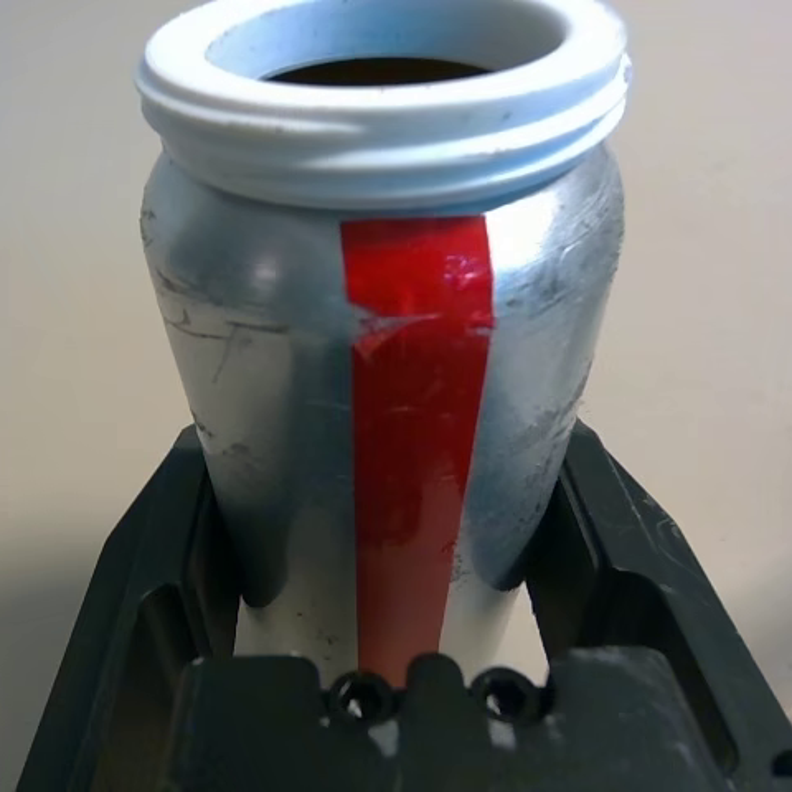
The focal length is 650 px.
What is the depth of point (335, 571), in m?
0.08
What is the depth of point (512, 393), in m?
0.07
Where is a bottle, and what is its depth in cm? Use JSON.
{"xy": [395, 381], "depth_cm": 6.2}
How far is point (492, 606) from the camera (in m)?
0.10
